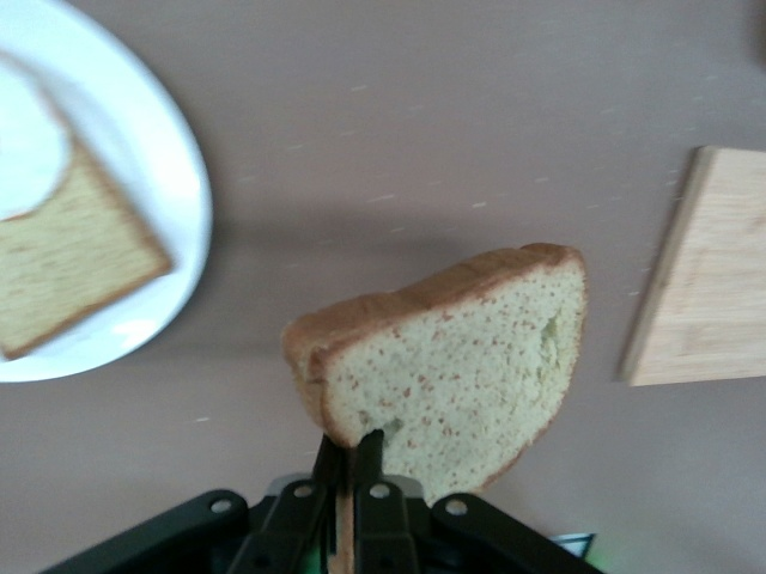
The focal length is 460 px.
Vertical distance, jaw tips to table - 0.203 m
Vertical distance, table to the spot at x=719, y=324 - 0.016 m
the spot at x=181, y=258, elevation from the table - 0.033 m
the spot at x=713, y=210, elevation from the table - 0.015 m
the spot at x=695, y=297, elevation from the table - 0.016 m
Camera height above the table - 0.328 m
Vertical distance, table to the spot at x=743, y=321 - 0.016 m
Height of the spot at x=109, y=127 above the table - 0.016 m
